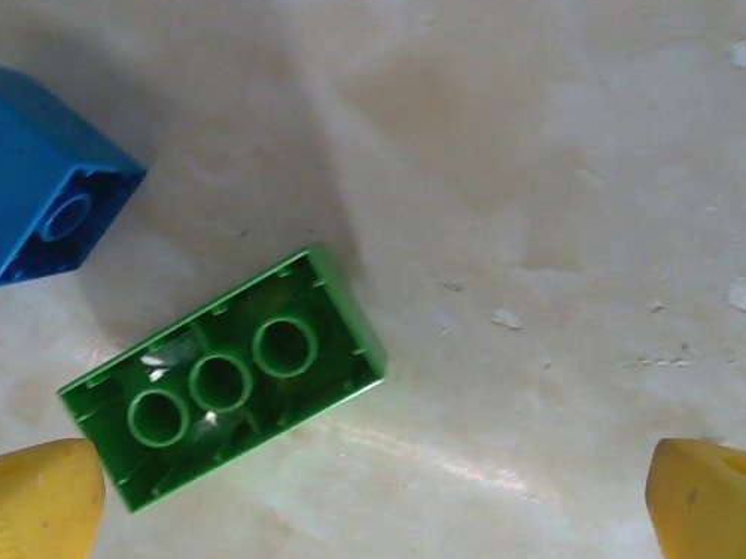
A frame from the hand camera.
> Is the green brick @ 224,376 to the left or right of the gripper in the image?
left
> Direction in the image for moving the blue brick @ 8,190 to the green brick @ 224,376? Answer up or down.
down
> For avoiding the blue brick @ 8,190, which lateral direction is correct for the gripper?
right
